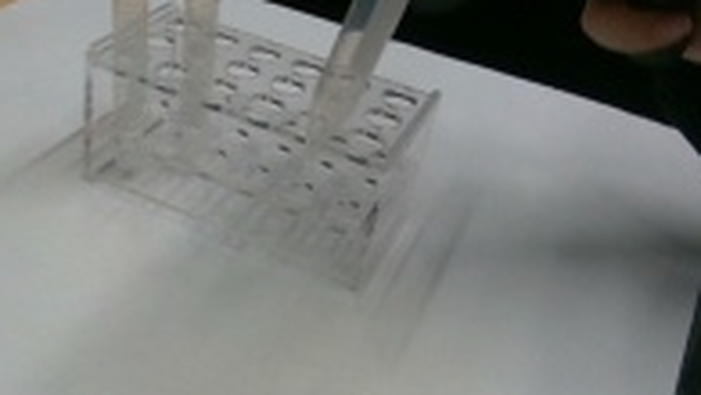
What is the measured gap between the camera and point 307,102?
364 mm

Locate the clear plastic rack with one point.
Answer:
[264, 149]

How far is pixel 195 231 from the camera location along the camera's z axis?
38.0 centimetres

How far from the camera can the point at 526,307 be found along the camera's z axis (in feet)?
1.269

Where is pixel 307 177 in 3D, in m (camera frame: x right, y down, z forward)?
(-0.020, -0.009, 0.351)

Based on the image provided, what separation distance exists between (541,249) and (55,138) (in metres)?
0.269

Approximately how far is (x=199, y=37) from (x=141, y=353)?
15.5cm

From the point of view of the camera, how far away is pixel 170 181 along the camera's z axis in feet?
1.261

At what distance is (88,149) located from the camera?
0.382m

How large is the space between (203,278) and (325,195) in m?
0.067

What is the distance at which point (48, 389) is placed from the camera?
28.2 centimetres

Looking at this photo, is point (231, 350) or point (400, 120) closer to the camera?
point (231, 350)

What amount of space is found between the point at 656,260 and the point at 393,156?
183mm

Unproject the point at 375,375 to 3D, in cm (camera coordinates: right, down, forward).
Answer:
(1.0, 7.5, 32.7)

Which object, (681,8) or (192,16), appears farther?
(192,16)

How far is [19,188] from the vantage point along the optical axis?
37.8cm

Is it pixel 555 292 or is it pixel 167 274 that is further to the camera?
pixel 555 292

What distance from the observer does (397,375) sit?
1.083ft
